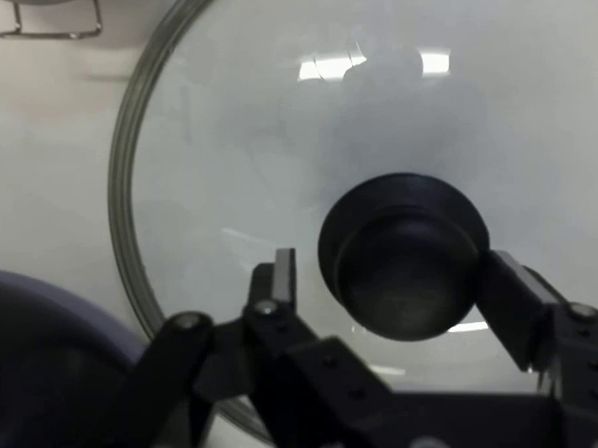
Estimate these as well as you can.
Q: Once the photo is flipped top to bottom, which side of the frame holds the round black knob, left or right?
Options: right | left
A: right
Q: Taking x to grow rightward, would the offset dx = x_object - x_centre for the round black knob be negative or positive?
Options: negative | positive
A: positive
